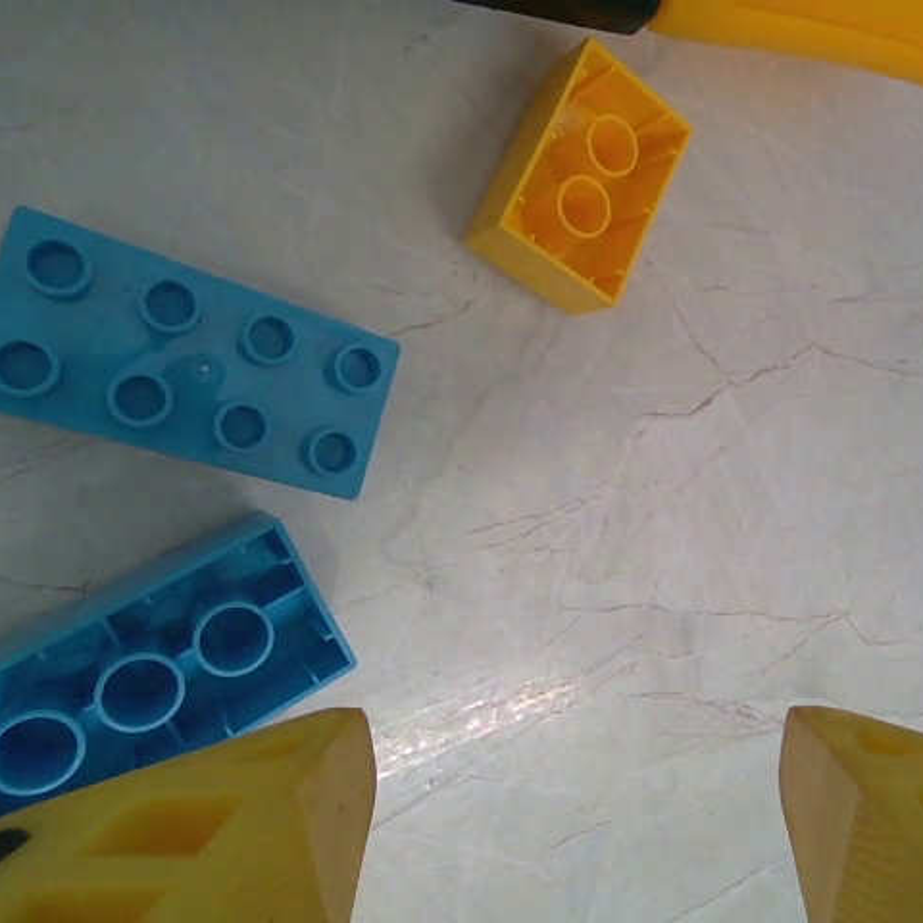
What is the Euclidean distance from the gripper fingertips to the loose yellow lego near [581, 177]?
The loose yellow lego near [581, 177] is 0.117 m away.
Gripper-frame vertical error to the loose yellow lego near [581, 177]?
The TCP, moving up or down in the gripper frame to center on the loose yellow lego near [581, 177], needs to go 0.057 m up.
